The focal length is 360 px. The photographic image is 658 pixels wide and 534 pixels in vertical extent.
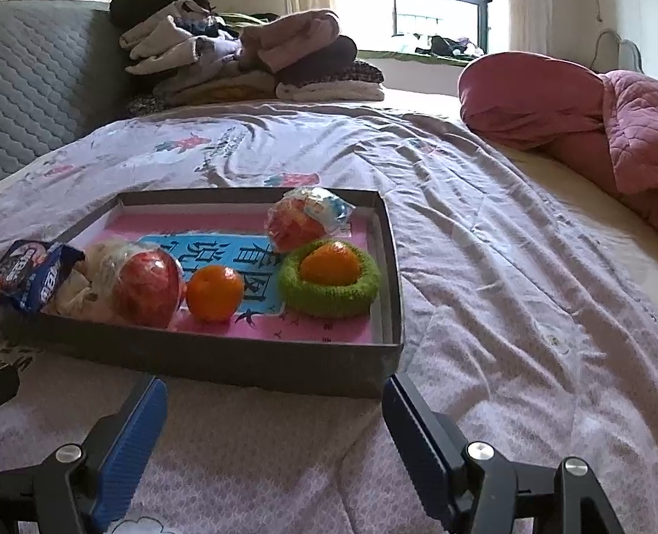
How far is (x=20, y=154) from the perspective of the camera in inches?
26.46

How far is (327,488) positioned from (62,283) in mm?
206

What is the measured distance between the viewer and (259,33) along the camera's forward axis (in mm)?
1071

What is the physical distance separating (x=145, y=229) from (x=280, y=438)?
11.06 inches

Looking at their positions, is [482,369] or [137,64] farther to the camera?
[137,64]

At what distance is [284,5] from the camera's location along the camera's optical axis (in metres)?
2.16

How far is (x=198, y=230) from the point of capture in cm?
34.0

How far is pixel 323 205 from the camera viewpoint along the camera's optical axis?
28.4 centimetres

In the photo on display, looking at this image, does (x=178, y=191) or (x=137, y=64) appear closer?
(x=178, y=191)

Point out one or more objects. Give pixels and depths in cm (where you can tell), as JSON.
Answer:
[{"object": "blue cookie packet", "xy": [31, 270], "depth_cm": 16.9}, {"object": "red apple", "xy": [149, 285], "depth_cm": 18.3}, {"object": "pink quilt", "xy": [633, 145]}, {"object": "green ring", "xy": [331, 285]}, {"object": "wrapped ball", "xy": [307, 218], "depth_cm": 27.7}, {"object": "shallow grey box", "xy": [221, 353], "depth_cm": 17.3}]

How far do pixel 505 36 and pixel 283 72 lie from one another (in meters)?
2.27

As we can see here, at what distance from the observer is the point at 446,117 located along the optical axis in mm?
797

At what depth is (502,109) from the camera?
0.70m

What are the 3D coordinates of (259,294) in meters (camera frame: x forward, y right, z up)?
(0.252, -0.049, -0.019)

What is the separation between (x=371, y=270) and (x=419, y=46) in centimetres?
311.6

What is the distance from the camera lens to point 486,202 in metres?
0.42

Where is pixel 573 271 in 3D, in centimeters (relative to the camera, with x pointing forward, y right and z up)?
(28.3, 23.3, -0.1)

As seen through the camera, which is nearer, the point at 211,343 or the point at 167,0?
the point at 211,343
